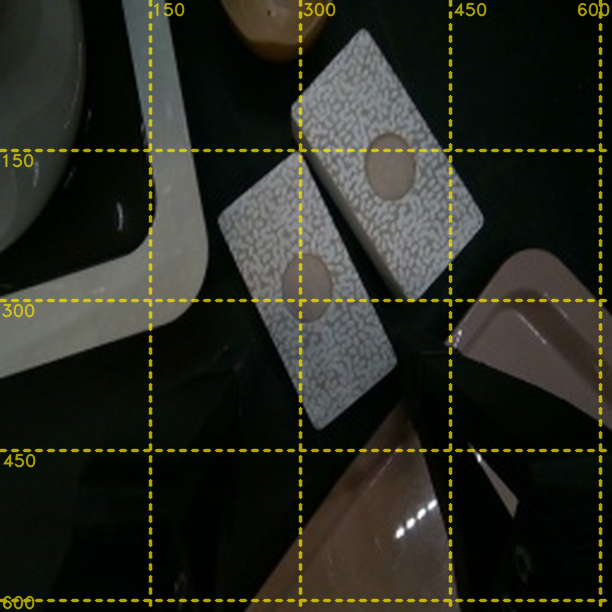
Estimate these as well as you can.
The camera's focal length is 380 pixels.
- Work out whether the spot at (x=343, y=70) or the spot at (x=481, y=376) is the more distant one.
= spot at (x=343, y=70)
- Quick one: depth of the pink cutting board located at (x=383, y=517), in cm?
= 17.2
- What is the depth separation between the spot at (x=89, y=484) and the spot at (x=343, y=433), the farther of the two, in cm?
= 10.2
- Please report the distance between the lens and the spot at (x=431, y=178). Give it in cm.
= 16.2
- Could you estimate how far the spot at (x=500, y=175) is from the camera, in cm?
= 18.0
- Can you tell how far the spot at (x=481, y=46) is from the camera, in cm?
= 18.2
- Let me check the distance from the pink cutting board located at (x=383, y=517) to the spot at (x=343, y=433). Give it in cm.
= 3.5
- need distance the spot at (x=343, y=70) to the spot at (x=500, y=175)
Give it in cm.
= 8.5
